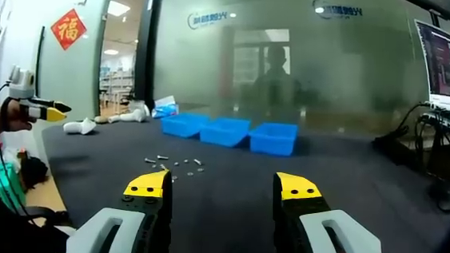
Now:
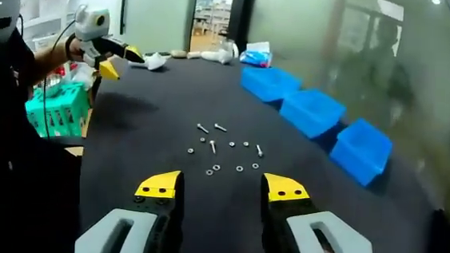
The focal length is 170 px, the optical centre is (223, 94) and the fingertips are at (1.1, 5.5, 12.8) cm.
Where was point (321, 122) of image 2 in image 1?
[235, 133]
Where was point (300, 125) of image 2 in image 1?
[220, 141]
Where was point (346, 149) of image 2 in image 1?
[260, 139]
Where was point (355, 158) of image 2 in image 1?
[271, 142]
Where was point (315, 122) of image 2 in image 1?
[230, 134]
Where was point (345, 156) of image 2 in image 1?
[262, 144]
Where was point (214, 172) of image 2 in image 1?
[175, 180]
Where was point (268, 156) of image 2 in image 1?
[206, 163]
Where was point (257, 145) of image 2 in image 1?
[195, 159]
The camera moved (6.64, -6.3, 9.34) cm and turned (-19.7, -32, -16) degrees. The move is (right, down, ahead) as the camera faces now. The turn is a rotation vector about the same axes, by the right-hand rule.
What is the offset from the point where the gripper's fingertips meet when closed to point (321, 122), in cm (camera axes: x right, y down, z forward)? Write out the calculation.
In image 1: (235, 133)
Lens distortion: too large to triangulate
Estimated depth ≈ 29.8 cm
Right of the camera ≈ 19.7 cm
Down from the camera ≈ 5.6 cm
From the fingertips = (right, down, depth) - fingertips = (19.7, 5.6, 29.8) - (1.1, 5.5, 12.8) = (18.6, 0.1, 17.0) cm
Would closing now pinch that exact spot? no
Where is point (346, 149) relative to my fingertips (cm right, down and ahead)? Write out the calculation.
In image 1: (260, 139)
Lens distortion: too large to triangulate
Estimated depth ≈ 23.9 cm
Right of the camera ≈ 22.5 cm
Down from the camera ≈ 10.1 cm
From the fingertips = (right, down, depth) - fingertips = (22.5, 10.1, 23.9) - (1.1, 5.5, 12.8) = (21.4, 4.6, 11.1) cm
Would closing now pinch that exact spot? no
